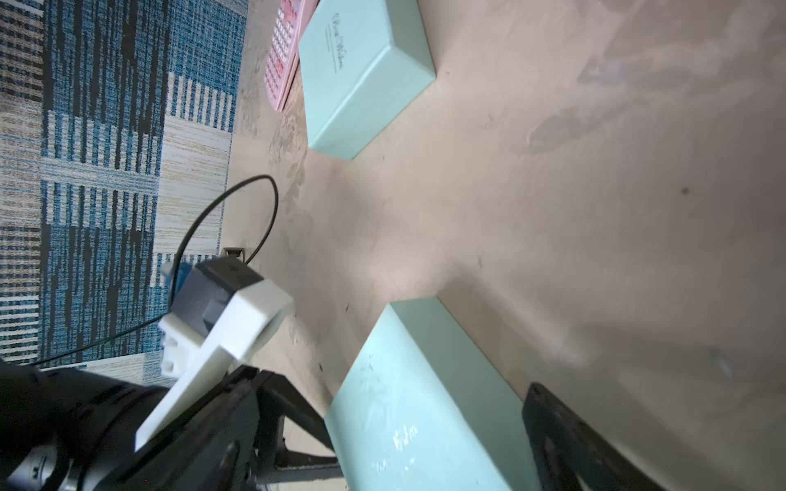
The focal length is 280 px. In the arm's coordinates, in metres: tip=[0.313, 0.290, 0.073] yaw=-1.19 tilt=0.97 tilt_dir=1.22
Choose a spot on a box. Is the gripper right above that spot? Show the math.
Box: pixel (425, 416)
Going straight down, the gripper lands at: (432, 384)
Error right in the picture ≈ -0.003 m
Error up in the picture ≈ -0.012 m
Picture right, in the arm's axes = (cos(yaw), sin(yaw)) = (cos(-1.19), sin(-1.19)) = (0.372, -0.928)
Picture up, in the arm's axes = (-sin(yaw), cos(yaw)) = (0.928, 0.372)
Move = error right × picture right + error up × picture up = -0.003 × (0.372, -0.928) + (-0.012) × (0.928, 0.372) = (-0.012, -0.002) m
Goal = tip + move = (0.313, 0.290) + (-0.012, -0.002) = (0.301, 0.288) m
Length of the move = √((-0.012)² + (-0.002)²) = 0.012 m
Lined up (within 0.02 m)? 0.012 < 0.02, so yes
